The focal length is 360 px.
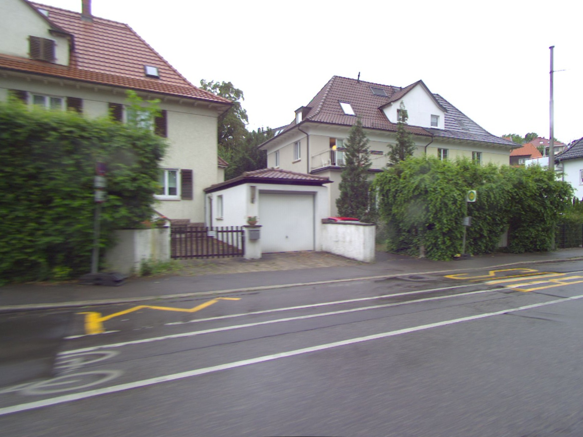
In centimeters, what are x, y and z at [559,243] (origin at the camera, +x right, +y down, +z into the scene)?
(1430, 127, 1860)

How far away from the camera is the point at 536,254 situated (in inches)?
555

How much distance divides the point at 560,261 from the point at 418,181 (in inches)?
240

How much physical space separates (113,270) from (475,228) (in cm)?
1293

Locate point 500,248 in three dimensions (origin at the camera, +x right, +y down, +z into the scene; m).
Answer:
(9.75, 1.34, 16.35)

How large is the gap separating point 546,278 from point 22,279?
12.3m

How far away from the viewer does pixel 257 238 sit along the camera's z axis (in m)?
12.3

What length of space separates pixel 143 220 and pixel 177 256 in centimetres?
147

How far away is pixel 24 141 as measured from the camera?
7297 mm

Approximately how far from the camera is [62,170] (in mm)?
7607

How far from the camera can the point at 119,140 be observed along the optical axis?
8024 millimetres

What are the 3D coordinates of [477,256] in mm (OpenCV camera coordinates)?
(7063, 1378, 13353)

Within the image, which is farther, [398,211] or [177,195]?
[177,195]

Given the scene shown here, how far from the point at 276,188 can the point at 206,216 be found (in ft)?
21.1

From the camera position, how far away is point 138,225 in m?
8.69

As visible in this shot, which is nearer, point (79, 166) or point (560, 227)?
point (79, 166)

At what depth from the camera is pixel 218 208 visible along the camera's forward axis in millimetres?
17361

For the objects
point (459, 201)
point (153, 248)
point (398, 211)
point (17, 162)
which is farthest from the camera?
point (398, 211)

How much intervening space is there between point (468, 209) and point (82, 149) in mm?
12983

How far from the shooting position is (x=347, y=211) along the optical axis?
60.5ft

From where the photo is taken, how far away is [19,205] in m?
7.37

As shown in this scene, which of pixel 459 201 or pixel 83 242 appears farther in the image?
pixel 459 201

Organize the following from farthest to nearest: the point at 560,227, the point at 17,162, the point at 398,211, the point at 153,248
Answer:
1. the point at 560,227
2. the point at 398,211
3. the point at 153,248
4. the point at 17,162
